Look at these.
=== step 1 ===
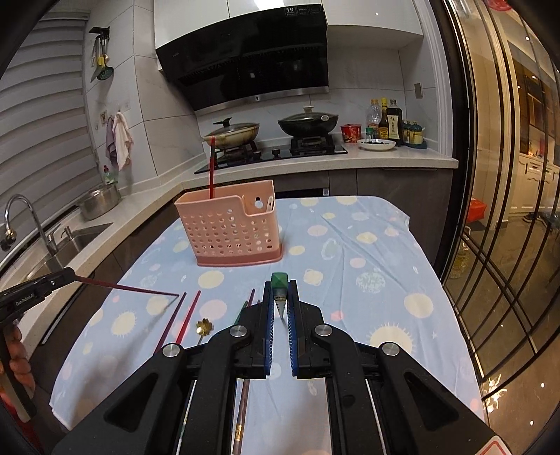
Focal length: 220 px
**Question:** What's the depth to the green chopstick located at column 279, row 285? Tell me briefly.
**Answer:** Estimated at 12.2 cm.

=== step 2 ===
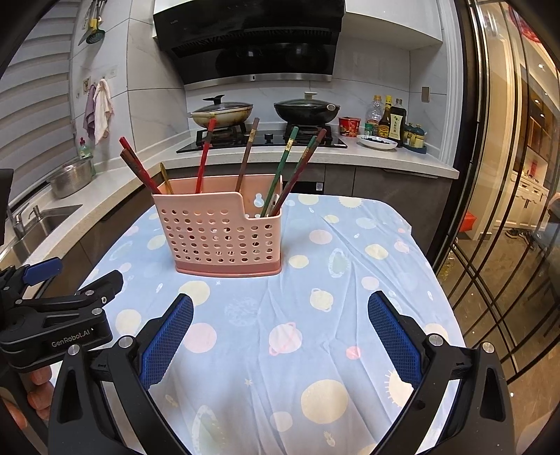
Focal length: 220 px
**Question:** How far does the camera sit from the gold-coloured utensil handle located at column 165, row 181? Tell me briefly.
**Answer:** 30.4 cm or so.

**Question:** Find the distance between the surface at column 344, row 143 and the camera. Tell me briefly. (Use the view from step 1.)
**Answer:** It's roughly 116.1 cm from the lens.

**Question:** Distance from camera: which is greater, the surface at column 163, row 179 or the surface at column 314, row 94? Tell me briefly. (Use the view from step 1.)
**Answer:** The surface at column 314, row 94 is farther.

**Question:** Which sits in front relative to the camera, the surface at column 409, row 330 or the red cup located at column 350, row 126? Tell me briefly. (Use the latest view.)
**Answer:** the surface at column 409, row 330

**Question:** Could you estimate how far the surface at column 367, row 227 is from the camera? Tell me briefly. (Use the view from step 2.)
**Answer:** Somewhere near 45.7 cm.

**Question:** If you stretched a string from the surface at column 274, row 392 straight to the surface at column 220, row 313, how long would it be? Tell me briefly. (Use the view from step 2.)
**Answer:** Estimated: 13.4 cm.

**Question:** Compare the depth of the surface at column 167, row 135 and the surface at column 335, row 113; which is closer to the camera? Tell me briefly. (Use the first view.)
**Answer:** The surface at column 167, row 135 is closer.

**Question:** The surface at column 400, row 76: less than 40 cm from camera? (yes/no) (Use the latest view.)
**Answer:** no

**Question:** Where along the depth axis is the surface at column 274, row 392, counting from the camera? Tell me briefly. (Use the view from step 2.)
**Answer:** 19.4 cm.

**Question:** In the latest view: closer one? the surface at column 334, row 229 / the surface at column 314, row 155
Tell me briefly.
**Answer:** I'd say the surface at column 334, row 229.

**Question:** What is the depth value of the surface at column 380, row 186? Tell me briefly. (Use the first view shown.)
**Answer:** Around 86.5 cm.

